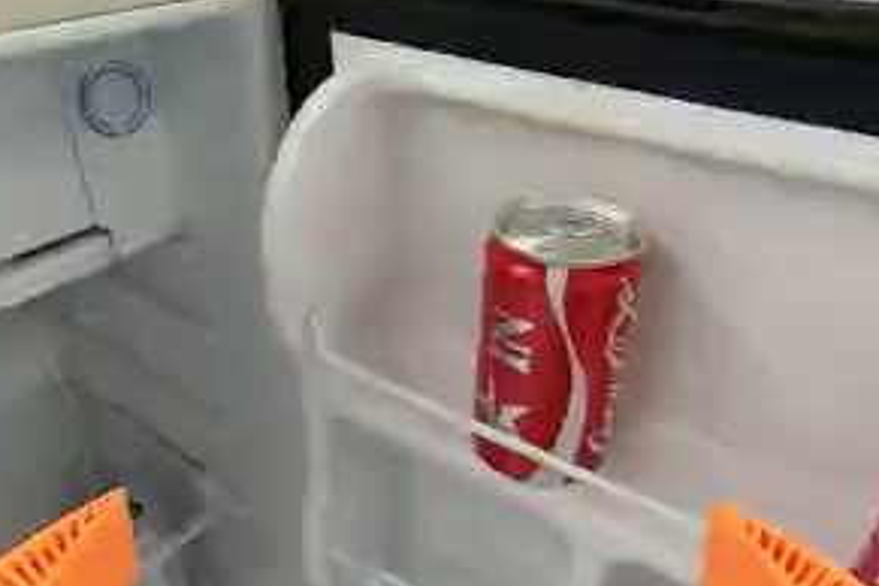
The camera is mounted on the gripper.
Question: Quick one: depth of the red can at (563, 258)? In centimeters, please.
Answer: 23.9 centimeters

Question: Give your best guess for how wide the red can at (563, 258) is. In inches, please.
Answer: 2.1 inches

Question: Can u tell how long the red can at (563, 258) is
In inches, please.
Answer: 3.7 inches

